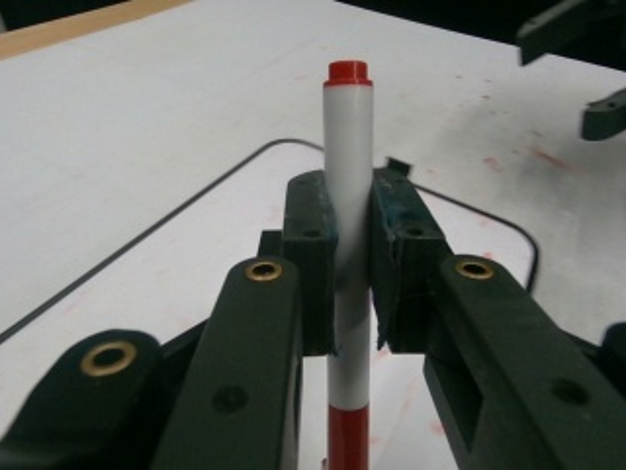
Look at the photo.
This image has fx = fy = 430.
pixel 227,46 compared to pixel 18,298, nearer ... pixel 18,298
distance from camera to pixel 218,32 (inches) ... 15.7
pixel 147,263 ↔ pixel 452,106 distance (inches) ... 10.1
